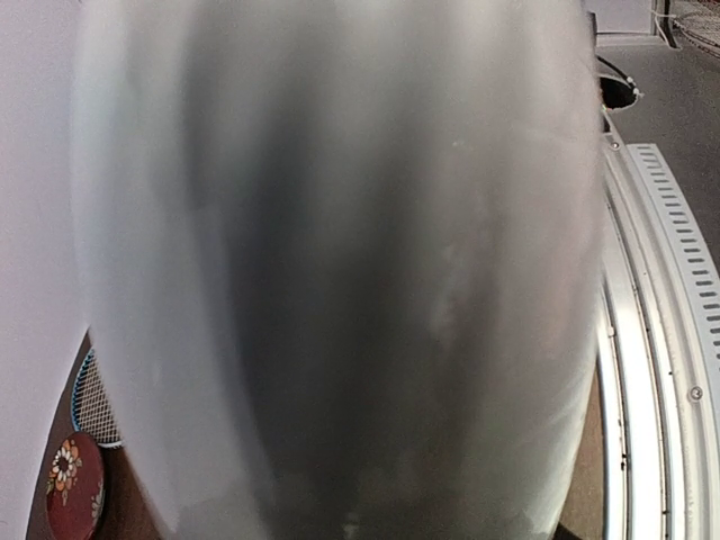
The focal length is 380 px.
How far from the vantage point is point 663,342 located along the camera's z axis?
0.226 m

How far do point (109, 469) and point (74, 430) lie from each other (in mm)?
127

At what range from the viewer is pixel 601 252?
0.288 m

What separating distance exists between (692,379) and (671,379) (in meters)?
0.019

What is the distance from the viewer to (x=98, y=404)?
40.1cm

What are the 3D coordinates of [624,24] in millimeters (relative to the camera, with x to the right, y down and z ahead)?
(455, -458, 460)

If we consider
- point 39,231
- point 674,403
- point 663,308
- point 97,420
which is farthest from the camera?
point 39,231

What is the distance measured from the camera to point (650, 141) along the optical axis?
0.329 metres

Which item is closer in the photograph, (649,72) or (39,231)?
(649,72)

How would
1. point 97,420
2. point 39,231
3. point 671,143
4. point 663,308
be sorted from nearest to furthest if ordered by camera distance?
point 663,308
point 671,143
point 97,420
point 39,231

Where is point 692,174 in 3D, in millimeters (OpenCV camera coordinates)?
(339, -112, 287)

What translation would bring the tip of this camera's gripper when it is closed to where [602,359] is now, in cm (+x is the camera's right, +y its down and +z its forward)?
(17.2, 0.5, 14.9)

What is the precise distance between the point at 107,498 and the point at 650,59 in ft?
3.152

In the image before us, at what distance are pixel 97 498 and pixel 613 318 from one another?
1.828ft

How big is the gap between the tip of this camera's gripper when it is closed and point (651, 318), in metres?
0.266

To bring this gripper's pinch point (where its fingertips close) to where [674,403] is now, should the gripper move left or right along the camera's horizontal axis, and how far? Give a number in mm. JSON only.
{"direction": "right", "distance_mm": 216}

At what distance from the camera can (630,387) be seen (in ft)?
0.728

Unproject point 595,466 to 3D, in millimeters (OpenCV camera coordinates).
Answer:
(153, 125, 204)

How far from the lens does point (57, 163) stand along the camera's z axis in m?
0.492

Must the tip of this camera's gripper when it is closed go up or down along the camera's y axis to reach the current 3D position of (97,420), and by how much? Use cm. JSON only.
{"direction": "down", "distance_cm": 12.9}

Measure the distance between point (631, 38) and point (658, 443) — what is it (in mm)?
645

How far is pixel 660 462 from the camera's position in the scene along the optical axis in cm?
18.4

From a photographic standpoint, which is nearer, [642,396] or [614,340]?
[642,396]

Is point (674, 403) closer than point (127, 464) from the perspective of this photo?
Yes

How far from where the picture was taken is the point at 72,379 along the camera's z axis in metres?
0.463

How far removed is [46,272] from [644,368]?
786 millimetres

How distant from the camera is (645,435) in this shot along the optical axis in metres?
0.199
